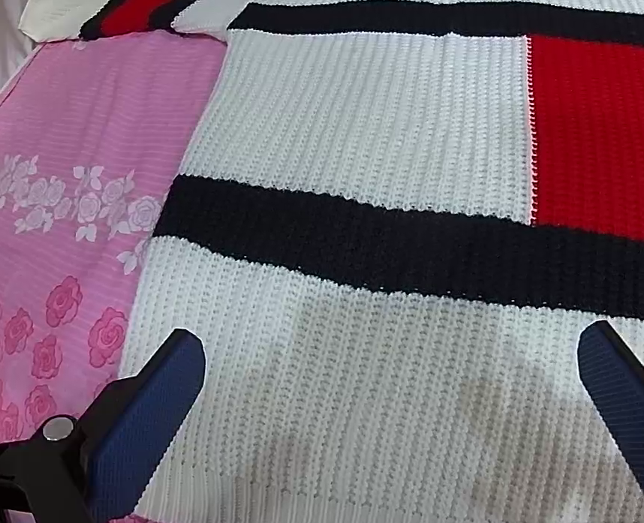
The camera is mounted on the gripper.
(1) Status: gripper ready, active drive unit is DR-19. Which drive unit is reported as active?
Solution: The active drive unit is DR-19.
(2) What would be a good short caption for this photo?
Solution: Knitwear laid out beneath a gripper
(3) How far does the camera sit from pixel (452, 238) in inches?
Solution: About 8.9 in.
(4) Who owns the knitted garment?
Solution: Can't tell from the photo.
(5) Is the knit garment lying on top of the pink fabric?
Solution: Yes, the knit garment is lying on the pink fabric.
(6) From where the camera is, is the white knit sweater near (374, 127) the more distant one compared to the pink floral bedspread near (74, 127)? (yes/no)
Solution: No.
